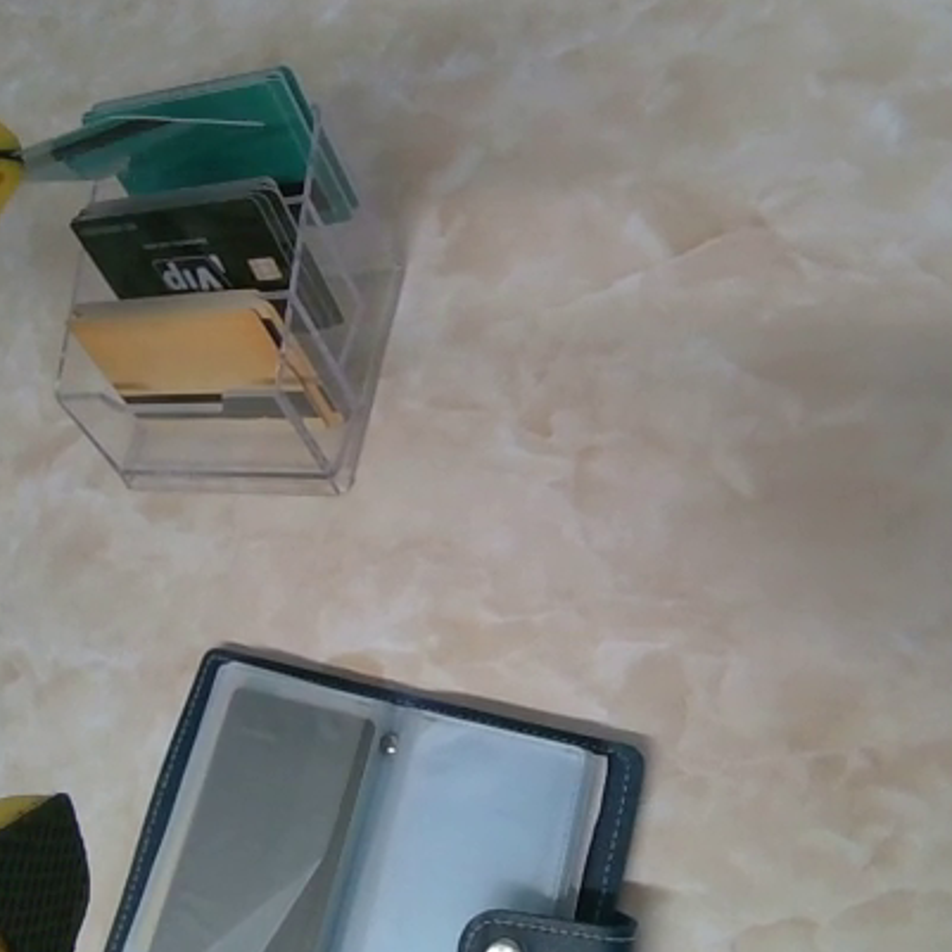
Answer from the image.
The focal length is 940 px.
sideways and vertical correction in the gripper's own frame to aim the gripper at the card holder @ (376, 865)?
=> left by 4.4 centimeters and down by 13.8 centimeters
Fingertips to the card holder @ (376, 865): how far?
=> 19.0 centimeters
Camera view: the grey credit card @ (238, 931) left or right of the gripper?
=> left
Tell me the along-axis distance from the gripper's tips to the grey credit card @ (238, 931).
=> 12.0 centimeters
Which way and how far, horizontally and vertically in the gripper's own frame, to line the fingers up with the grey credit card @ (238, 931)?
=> left by 8.6 centimeters and down by 16.2 centimeters
